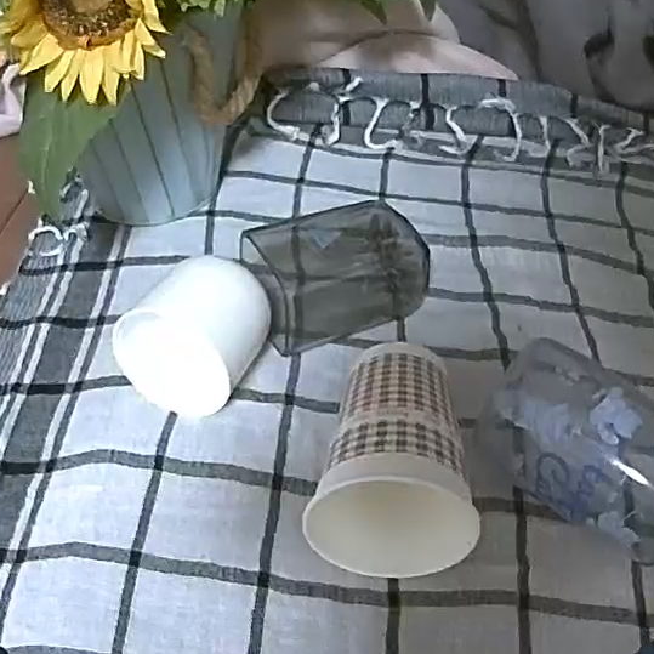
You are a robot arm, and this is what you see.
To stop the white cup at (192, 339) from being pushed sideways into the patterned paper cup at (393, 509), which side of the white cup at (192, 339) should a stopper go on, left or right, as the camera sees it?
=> right
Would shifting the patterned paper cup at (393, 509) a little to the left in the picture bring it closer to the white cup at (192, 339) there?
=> yes
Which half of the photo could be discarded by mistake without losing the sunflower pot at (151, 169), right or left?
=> right
